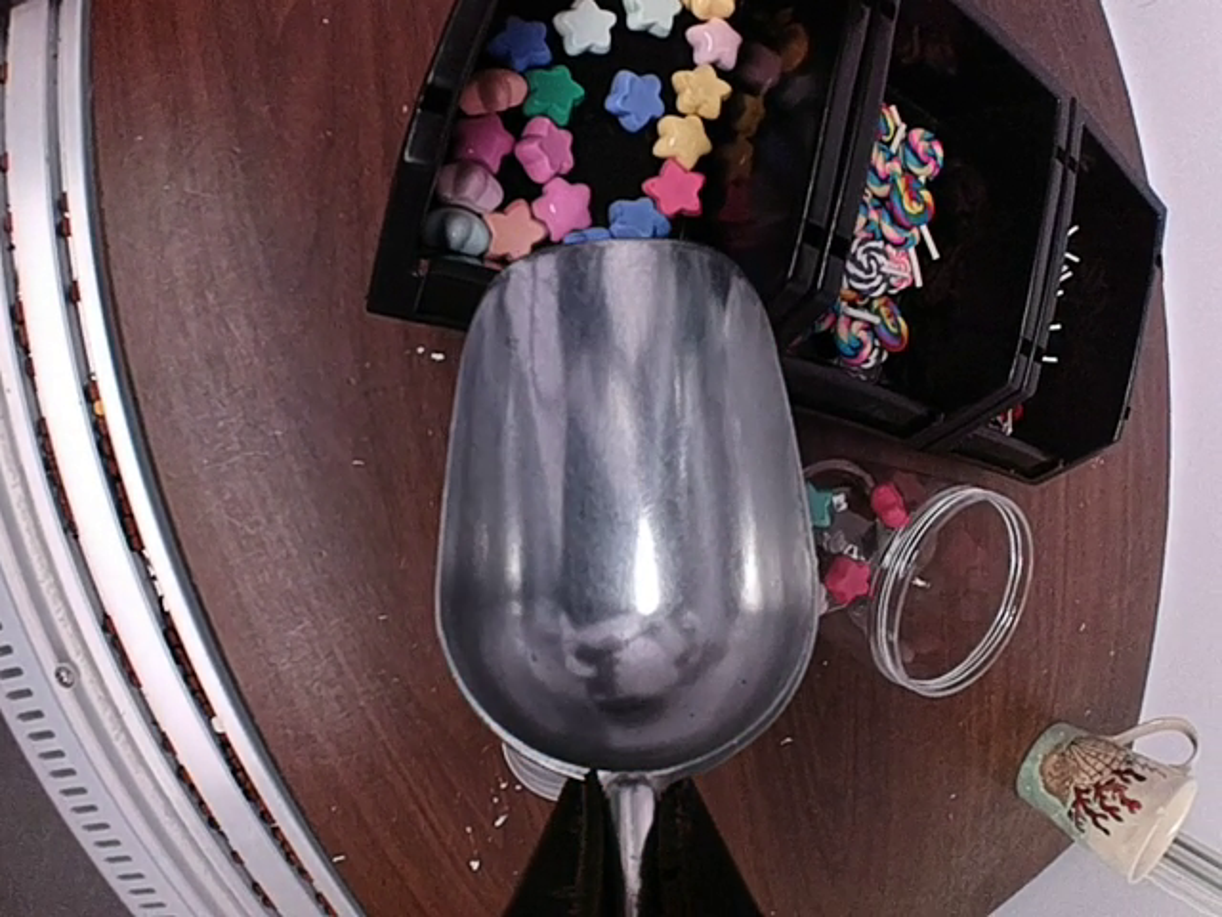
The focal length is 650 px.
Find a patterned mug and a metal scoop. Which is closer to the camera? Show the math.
Patterned mug: at (1117, 801), depth ≈ 32.8 cm
Metal scoop: at (631, 597), depth ≈ 9.4 cm
Compare the depths: 9.4 < 32.8
Answer: metal scoop
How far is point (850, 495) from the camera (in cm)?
31.5
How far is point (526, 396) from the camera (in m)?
0.106
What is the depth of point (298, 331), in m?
0.223
